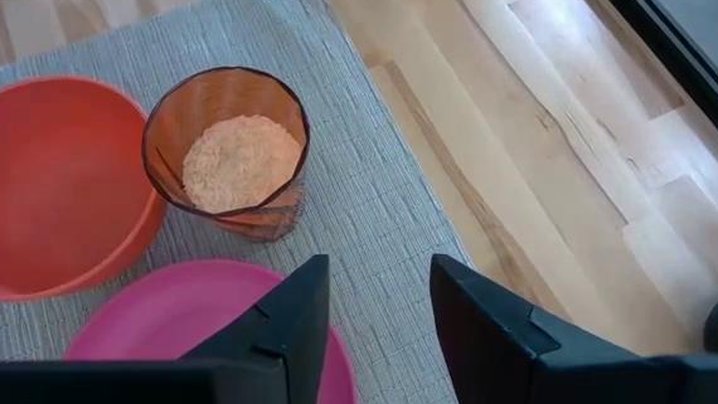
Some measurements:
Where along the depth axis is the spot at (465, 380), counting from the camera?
I'd say 8.3cm.

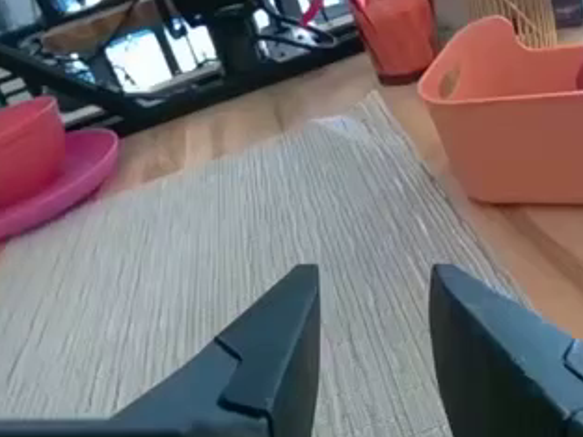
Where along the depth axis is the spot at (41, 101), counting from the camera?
I'd say 62.5cm.

